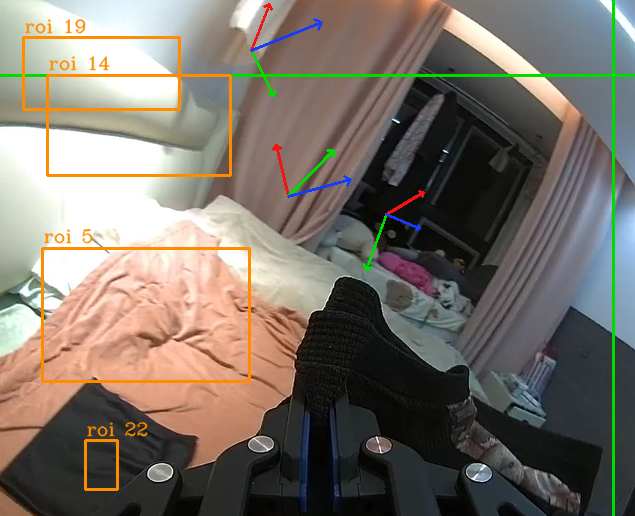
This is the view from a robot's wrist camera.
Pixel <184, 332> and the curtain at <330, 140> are 1.22 meters apart.
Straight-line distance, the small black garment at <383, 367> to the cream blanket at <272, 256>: 1.27 meters.
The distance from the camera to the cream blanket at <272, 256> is 1.38 meters.
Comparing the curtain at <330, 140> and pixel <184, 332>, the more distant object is the curtain at <330, 140>.
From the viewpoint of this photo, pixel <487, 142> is 2.38 meters away.
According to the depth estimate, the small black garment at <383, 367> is 0.13 meters from the camera.
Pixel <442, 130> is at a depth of 1.88 meters.
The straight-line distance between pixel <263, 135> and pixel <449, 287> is 1.46 meters.
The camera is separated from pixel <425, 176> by 1.97 meters.
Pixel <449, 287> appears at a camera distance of 2.00 meters.
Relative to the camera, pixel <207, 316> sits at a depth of 0.85 meters.
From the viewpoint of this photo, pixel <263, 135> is 1.60 meters away.
